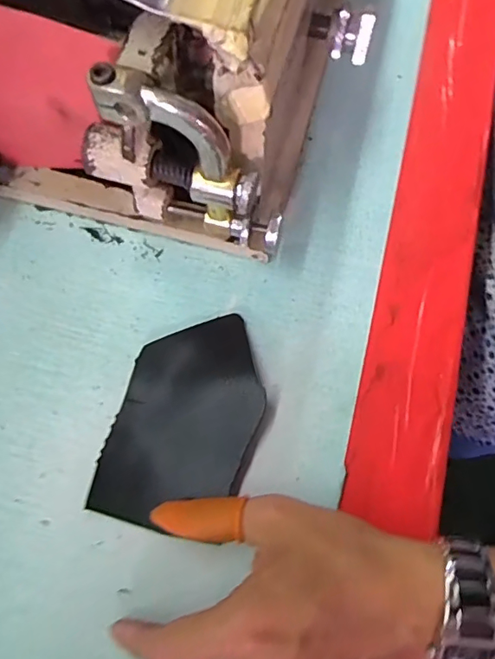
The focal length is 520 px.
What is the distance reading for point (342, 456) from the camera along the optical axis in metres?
0.284

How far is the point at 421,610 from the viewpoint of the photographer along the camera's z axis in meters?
0.219

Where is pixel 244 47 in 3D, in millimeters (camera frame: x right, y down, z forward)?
(-1, -115, 211)

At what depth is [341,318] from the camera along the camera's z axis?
0.314m

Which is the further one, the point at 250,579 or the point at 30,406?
the point at 30,406

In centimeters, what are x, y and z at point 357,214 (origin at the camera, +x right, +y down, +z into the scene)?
(7.3, -7.6, 34.0)

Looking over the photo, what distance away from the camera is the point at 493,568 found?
223mm

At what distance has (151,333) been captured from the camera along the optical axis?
30.5cm

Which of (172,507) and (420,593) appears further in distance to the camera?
(172,507)

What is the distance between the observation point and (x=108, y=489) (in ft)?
0.890

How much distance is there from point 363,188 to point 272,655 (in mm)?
276

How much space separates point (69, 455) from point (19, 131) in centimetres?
18.5

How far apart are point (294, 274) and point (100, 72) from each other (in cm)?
16.0

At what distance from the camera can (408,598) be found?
217 millimetres

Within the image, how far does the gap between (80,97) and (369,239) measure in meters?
0.189

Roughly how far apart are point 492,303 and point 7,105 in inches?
13.76

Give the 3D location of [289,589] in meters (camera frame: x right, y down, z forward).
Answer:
(0.017, 0.107, 0.213)

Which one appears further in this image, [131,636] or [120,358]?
[120,358]

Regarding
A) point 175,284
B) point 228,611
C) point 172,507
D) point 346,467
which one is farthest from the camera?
point 175,284

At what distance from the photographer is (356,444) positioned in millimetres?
288

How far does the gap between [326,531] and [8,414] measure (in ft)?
0.603

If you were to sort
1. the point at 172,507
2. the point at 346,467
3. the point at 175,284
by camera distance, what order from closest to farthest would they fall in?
the point at 172,507
the point at 346,467
the point at 175,284

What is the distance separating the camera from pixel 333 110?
1.207 feet
